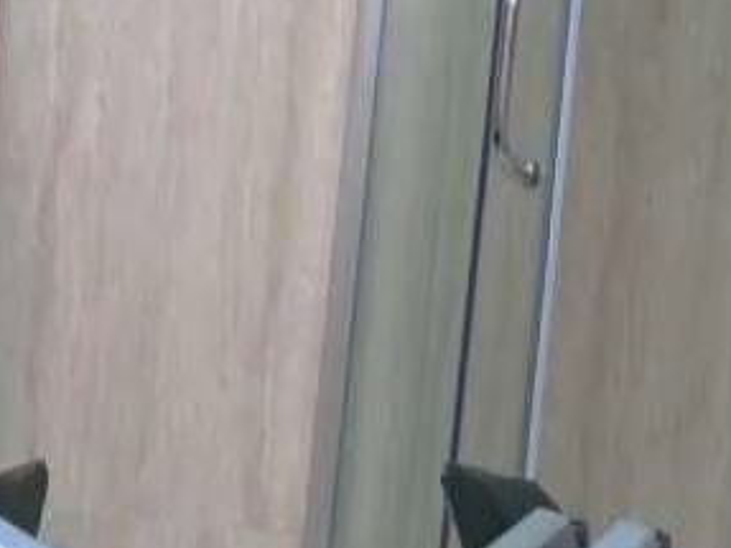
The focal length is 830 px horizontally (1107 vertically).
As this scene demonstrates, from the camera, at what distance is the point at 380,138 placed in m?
1.180

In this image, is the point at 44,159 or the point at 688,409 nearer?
the point at 44,159

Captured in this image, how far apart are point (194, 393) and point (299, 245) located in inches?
8.43

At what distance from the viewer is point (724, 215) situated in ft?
4.445

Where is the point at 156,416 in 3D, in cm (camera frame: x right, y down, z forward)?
(-29.3, 15.1, 112.9)

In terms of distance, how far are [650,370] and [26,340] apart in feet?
3.009

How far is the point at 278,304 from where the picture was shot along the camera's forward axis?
116.7cm

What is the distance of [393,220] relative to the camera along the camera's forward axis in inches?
45.63

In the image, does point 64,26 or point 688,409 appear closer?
point 64,26

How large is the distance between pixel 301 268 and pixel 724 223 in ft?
2.127

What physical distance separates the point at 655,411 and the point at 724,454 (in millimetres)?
125

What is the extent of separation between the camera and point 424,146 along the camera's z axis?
3.617ft

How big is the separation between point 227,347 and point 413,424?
0.273 meters

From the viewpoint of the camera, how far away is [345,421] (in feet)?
3.931

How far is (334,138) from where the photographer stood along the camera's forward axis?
117.0 cm

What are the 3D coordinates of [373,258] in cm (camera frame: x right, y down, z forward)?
(0.5, -1.6, 118.0)

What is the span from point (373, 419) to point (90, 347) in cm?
39.8

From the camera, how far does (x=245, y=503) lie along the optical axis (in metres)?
1.177

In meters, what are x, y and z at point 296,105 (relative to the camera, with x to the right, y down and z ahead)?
(-0.099, -0.175, 1.149)

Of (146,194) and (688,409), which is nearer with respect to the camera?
(146,194)

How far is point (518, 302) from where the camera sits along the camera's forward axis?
0.852 meters
